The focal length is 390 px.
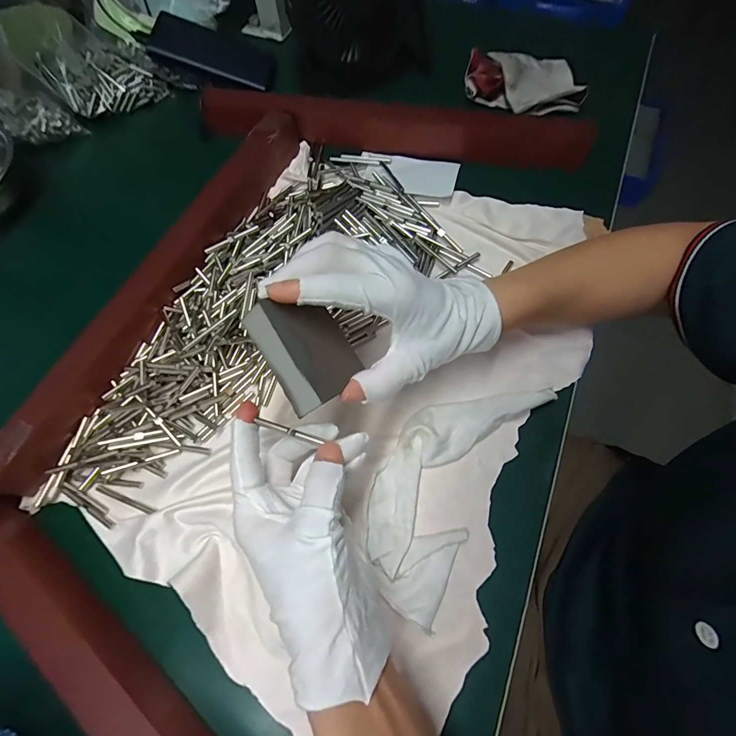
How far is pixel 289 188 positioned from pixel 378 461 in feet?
0.946

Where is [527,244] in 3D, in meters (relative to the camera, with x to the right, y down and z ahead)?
(0.145, -0.112, 0.355)

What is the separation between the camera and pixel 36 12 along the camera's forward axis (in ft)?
1.296

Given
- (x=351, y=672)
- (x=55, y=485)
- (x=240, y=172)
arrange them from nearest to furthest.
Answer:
(x=351, y=672) → (x=55, y=485) → (x=240, y=172)

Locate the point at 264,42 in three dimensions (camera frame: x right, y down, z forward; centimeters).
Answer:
(-13.4, -41.8, 50.3)

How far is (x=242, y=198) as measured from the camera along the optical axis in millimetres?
379

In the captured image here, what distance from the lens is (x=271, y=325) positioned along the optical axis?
219 mm

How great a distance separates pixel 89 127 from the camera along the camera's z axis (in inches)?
17.54

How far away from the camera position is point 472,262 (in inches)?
14.02

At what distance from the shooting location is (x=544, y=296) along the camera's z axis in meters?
0.277

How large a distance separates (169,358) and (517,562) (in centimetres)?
30.3

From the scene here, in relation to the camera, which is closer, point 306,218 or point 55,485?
point 55,485

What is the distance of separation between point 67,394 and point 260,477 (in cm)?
19.8

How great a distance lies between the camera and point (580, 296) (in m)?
0.284

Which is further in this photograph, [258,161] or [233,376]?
[258,161]

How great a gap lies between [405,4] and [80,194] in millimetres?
431

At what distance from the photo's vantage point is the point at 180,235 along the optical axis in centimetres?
36.2

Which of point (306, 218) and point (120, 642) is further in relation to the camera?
point (306, 218)

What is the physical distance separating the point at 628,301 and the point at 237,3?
1.818ft

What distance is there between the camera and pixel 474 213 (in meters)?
0.375

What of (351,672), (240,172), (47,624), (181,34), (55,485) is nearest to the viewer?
(351,672)

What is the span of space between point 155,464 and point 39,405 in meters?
0.101

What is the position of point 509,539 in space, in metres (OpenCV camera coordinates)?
(0.098, 0.119, 0.270)
